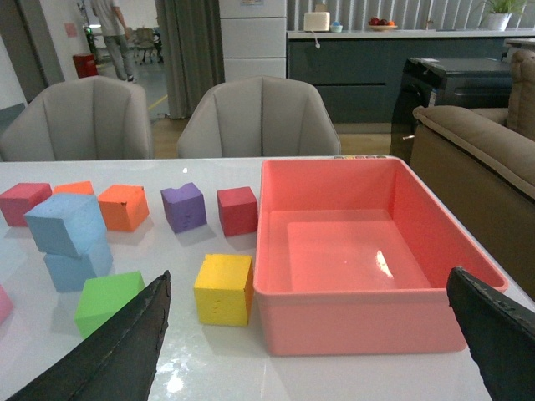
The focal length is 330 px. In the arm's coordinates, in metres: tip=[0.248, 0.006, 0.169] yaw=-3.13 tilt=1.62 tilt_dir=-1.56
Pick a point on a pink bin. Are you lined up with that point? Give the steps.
Pink bin: pixel (360, 313)
Where the gripper would land if it went straight down: below the image
Error right in the image ~ 0.077 m
Error up in the image ~ 0.159 m
Image right, in the arm's axes = (cos(yaw), sin(yaw)) = (cos(-3.13), sin(-3.13)) = (-1.000, -0.012)
Image up, in the arm's axes = (-sin(yaw), cos(yaw)) = (0.012, -1.000)
Move = error right * image right + error up * image up = 0.077 * (-1.000, -0.012) + 0.159 * (0.012, -1.000) = (-0.075, -0.160) m
Goal = tip + move = (0.248, 0.006) + (-0.075, -0.160) = (0.173, -0.154) m
Length of the move = sqrt((-0.075)**2 + (-0.160)**2) = 0.177 m
Lined up (within 0.02 m)? 0.177 >= 0.02, so no
